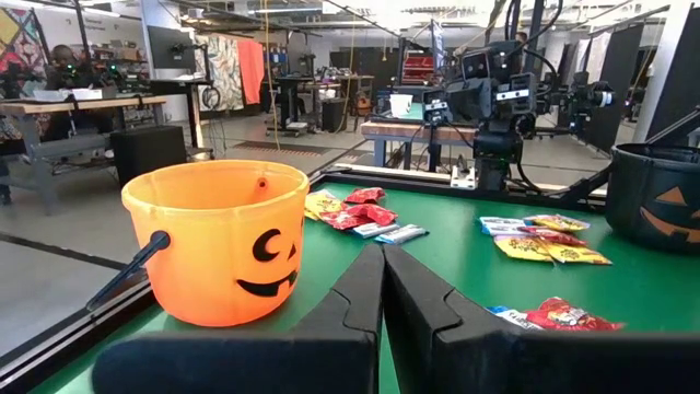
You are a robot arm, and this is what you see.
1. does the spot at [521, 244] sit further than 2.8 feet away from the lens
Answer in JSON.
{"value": false}
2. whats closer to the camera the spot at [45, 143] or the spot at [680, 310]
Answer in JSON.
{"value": "spot at [680, 310]"}
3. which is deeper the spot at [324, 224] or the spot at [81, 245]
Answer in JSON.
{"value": "spot at [81, 245]"}
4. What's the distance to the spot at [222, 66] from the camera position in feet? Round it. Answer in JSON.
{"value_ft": 15}
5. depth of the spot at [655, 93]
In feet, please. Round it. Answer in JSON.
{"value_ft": 12}
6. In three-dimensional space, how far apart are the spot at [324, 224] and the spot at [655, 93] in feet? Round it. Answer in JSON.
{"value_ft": 15}
